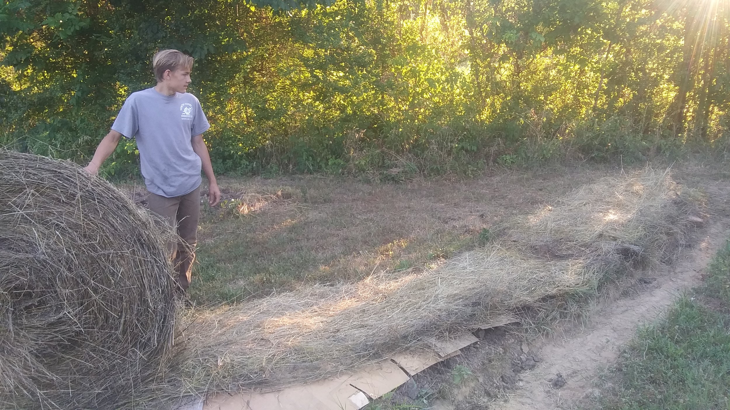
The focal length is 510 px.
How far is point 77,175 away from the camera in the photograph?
2.69m

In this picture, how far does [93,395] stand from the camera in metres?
2.79

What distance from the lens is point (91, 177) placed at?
274cm

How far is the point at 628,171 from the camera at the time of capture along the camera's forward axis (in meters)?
8.16

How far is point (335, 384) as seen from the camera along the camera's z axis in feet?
10.5

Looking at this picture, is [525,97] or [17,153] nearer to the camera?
[17,153]

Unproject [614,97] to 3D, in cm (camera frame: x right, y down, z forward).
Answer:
(477, -206, 975)

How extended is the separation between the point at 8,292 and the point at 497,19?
839cm

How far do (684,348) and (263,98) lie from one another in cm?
731

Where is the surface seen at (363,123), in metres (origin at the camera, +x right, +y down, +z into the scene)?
(-0.03, -1.42, 8.92)

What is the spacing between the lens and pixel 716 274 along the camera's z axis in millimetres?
4578

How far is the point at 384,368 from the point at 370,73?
6355 millimetres

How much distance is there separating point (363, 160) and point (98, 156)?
5.53 meters

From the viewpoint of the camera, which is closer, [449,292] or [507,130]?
[449,292]

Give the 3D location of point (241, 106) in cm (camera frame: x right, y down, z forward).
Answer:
(-219, -175, 909)

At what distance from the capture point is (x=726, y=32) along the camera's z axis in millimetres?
9086

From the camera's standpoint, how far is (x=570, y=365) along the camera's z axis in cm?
362

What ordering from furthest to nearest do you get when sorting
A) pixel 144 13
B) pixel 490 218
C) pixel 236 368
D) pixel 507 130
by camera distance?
pixel 507 130
pixel 144 13
pixel 490 218
pixel 236 368

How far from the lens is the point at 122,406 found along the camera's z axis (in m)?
2.87

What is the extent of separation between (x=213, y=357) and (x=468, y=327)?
71.5 inches

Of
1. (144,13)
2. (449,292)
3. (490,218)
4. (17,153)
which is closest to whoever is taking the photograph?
(17,153)

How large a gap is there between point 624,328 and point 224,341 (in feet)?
9.93

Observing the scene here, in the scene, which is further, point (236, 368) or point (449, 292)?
point (449, 292)
